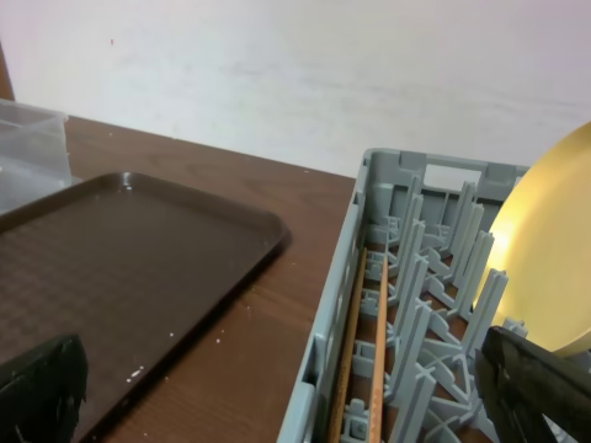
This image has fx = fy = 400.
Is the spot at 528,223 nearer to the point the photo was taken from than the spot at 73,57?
yep
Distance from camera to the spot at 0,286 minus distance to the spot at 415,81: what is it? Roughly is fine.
-0.18 m
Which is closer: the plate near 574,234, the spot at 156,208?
the plate near 574,234
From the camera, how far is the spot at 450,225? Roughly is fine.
0.48 m
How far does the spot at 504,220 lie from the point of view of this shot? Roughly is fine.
0.35 m
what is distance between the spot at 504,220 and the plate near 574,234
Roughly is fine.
0.06 m
